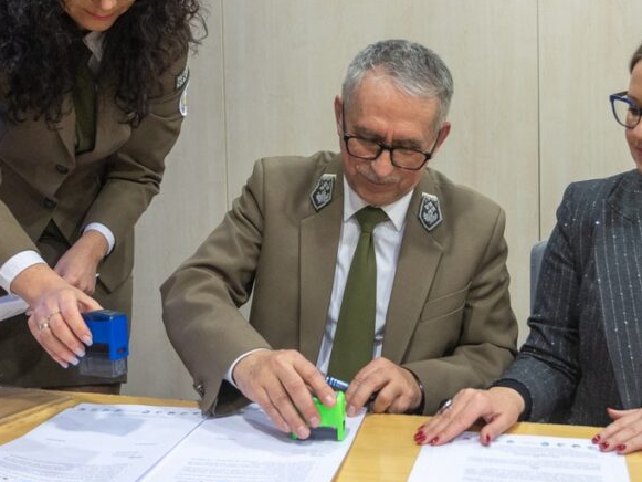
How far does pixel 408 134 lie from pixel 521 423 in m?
0.61

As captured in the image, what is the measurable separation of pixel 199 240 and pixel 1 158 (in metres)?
2.08

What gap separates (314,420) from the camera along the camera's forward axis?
1.40 metres

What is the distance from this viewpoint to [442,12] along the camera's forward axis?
3.47 meters

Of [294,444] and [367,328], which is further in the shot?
[367,328]

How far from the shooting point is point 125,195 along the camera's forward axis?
6.67 feet

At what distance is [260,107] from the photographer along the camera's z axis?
3.76 m

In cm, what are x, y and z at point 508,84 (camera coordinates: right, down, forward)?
(76, -63, 344)

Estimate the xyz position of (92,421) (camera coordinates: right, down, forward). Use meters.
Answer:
(-0.40, 0.31, 1.56)

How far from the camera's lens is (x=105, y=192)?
6.65ft

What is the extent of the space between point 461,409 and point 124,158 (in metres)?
1.05

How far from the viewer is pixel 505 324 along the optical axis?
6.26ft

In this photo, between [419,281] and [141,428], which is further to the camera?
[419,281]

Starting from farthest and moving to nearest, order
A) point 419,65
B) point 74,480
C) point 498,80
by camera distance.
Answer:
point 498,80
point 419,65
point 74,480

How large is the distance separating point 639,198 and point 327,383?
835 mm

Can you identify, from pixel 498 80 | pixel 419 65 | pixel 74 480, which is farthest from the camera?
pixel 498 80

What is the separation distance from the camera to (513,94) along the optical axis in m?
3.44

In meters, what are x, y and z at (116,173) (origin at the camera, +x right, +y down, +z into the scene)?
(-0.48, -0.16, 2.07)

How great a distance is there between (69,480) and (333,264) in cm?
79

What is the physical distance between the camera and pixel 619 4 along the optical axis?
10.7 feet

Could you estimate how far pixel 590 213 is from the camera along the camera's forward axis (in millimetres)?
1854

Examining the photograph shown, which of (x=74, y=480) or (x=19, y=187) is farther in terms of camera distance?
(x=19, y=187)

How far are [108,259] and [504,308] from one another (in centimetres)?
91
